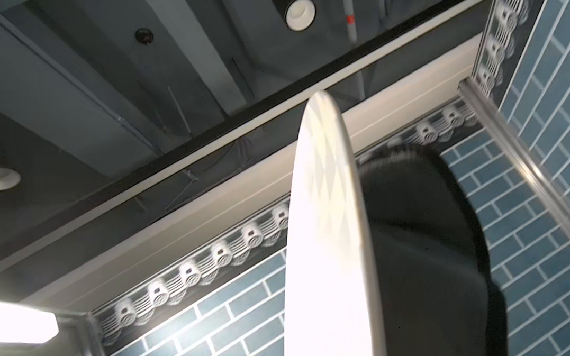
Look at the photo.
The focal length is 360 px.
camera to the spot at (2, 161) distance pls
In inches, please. 75.5 inches
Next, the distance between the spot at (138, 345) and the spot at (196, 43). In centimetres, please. 145.7 centimetres
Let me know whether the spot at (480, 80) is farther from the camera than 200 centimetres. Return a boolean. False
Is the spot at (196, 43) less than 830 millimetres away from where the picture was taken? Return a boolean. False
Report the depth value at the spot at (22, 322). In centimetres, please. 72.1 centimetres
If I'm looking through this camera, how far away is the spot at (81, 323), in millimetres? 830 millimetres
